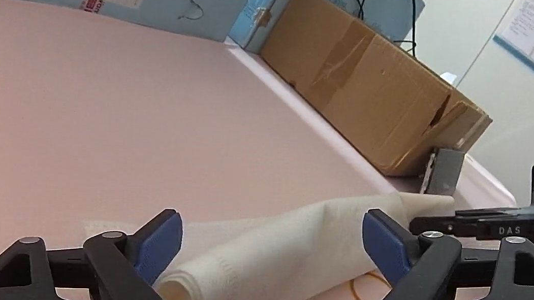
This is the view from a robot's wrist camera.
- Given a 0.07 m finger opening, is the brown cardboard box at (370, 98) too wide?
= yes
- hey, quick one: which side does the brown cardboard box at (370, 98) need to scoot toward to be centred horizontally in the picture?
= left
